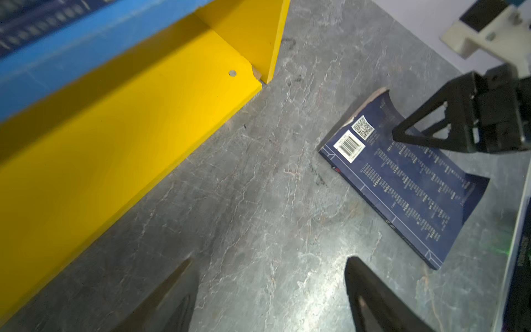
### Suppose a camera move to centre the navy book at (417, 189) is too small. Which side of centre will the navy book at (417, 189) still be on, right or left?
right

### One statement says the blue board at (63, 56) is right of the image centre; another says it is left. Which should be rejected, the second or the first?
the first

